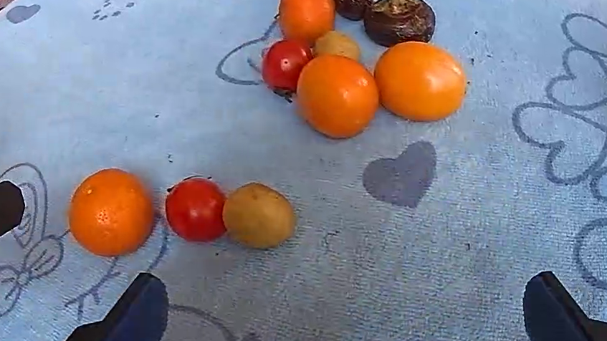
The brownish-yellow fruit at pixel [256, 213] has a width of 3 centimetres.
Looking through the camera, the brownish-yellow fruit at pixel [256, 213] is about 16 centimetres away.
